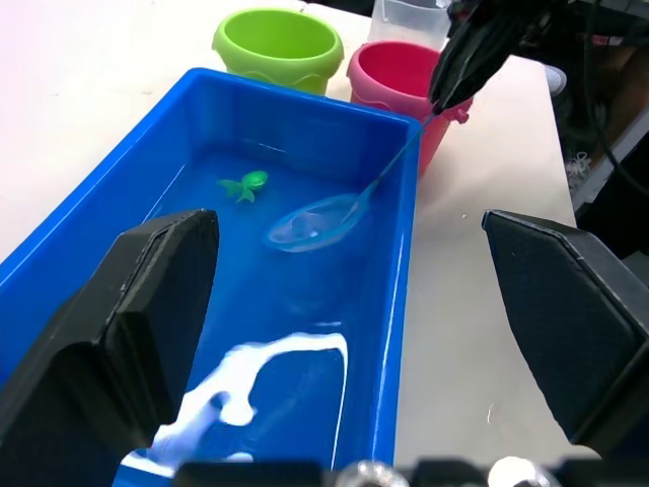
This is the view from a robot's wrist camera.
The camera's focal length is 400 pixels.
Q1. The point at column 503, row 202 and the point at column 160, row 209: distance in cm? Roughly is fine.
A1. 31

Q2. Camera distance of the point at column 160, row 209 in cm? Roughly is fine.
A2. 29

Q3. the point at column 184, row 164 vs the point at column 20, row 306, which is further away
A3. point at column 184, row 164

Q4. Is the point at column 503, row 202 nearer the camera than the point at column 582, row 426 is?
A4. no

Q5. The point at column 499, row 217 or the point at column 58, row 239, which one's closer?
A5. point at column 499, row 217

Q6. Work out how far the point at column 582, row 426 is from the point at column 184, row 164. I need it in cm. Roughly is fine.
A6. 31

